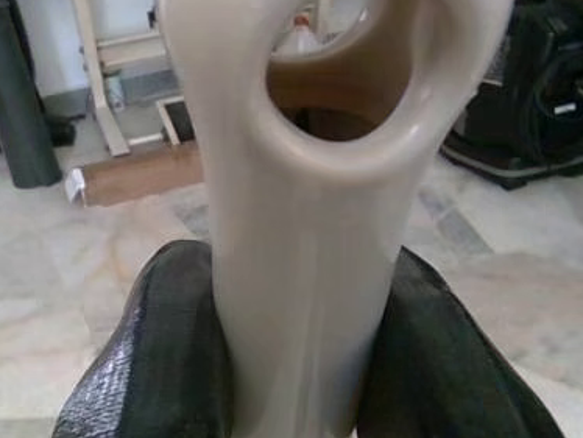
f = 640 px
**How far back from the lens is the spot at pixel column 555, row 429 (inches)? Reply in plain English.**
The photo places the spot at pixel column 555, row 429 at a depth of 2.6 inches.

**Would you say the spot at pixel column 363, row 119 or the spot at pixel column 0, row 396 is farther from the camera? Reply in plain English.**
In this photo, of the spot at pixel column 363, row 119 and the spot at pixel column 0, row 396, the more distant one is the spot at pixel column 0, row 396.

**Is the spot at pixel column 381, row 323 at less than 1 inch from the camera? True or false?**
false

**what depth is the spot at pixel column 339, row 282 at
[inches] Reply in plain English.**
Along the camera's viewing axis, the spot at pixel column 339, row 282 is 2.6 inches out.

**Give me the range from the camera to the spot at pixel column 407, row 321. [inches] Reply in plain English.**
The spot at pixel column 407, row 321 sits 3.0 inches from the camera.

